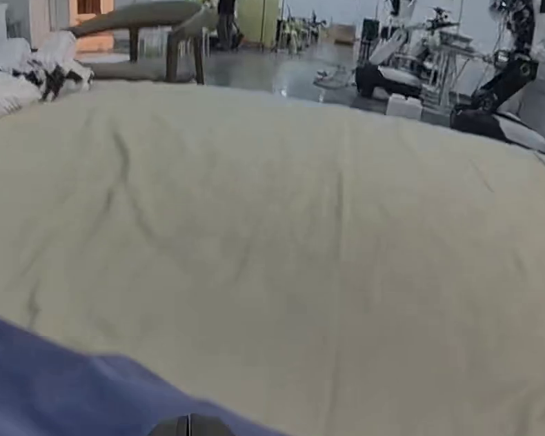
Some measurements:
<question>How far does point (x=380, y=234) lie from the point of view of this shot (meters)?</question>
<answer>0.417</answer>
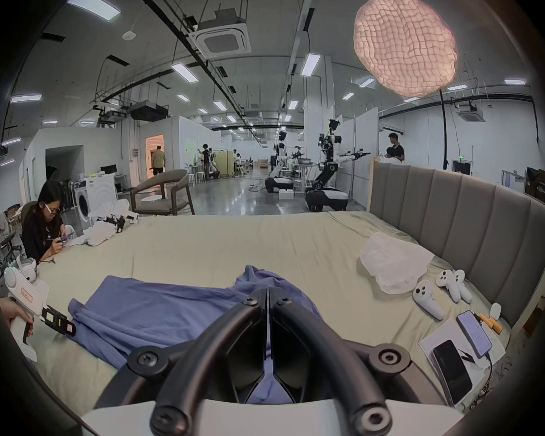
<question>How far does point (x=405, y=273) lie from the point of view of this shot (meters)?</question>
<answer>0.379</answer>
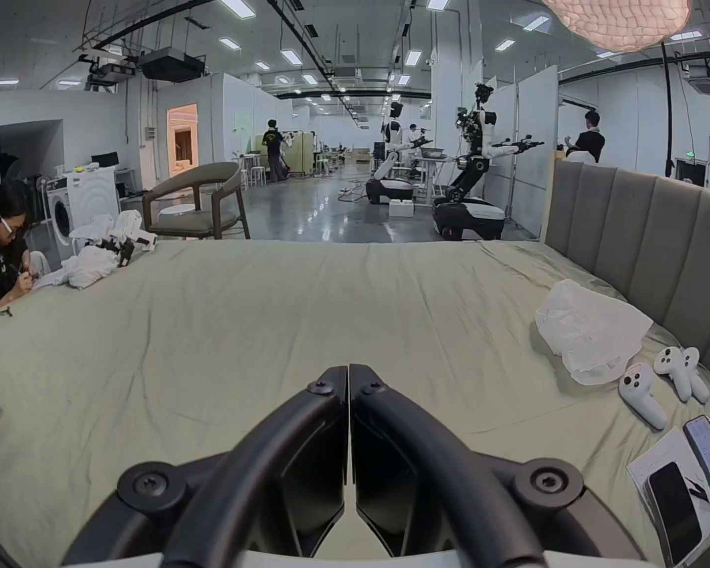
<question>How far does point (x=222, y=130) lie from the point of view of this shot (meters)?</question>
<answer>5.632</answer>
